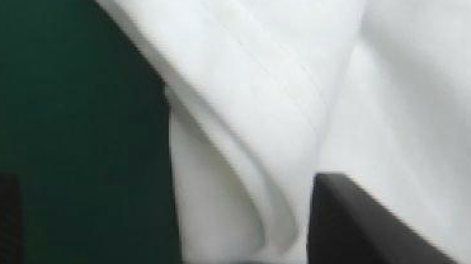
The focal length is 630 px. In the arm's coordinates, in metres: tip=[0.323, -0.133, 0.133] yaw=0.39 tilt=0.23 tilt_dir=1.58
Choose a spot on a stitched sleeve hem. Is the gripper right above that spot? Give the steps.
Stitched sleeve hem: pixel (207, 51)
Spot straight below the gripper: (153, 143)
Error right in the picture ≈ 0.014 m
Error up in the picture ≈ 0.026 m
Picture right, in the arm's axes = (cos(yaw), sin(yaw)) = (cos(0.39), sin(0.39)) = (0.925, 0.380)
Picture up, in the arm's axes = (-sin(yaw), cos(yaw)) = (-0.380, 0.925)
Move = error right · picture right + error up · picture up = 0.014 · (0.925, 0.380) + 0.026 · (-0.380, 0.925) = (0.003, 0.029) m
New position = tip + move = (0.323, -0.133) + (0.003, 0.029) = (0.326, -0.104) m
Length of the move = √(0.003² + 0.029²) = 0.029 m
Lined up (within 0.02 m)? 0.029 ≥ 0.02, so no
